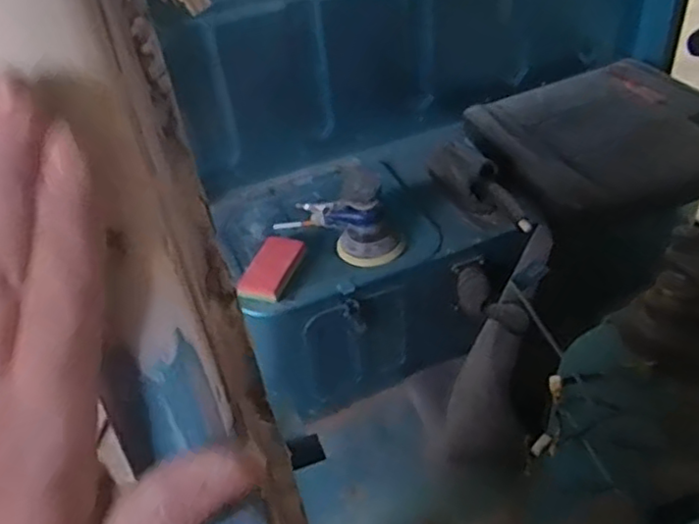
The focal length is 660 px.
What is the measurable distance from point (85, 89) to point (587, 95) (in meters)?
1.324

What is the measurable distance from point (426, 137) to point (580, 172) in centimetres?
40.1

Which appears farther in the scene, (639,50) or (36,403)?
(639,50)

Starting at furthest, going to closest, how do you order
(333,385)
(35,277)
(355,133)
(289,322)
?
(355,133)
(333,385)
(289,322)
(35,277)

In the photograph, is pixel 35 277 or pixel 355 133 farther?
pixel 355 133

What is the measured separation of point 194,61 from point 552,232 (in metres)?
0.673

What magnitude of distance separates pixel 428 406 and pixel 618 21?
0.940 meters

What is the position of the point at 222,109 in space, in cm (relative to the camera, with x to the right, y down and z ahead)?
(-23.0, -27.7, 120.5)

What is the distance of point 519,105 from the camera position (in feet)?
4.383

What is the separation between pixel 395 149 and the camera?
4.496ft

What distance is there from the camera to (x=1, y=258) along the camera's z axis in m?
0.166

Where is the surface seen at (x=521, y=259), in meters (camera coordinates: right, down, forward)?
(0.293, -0.004, 1.124)

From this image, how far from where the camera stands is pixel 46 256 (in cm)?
16.4

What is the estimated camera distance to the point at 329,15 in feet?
3.997

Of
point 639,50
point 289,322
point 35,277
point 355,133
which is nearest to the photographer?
point 35,277

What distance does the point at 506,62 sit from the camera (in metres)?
1.386

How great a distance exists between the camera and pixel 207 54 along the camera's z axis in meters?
1.135

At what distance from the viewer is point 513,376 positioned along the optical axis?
3.530ft

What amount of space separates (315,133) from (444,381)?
21.52 inches

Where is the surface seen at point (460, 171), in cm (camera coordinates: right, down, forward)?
(19.6, -15.9, 116.3)

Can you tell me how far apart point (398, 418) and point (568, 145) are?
57.5cm

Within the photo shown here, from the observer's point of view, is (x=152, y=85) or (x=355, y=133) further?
(x=355, y=133)

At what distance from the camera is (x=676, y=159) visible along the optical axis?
1.104 m
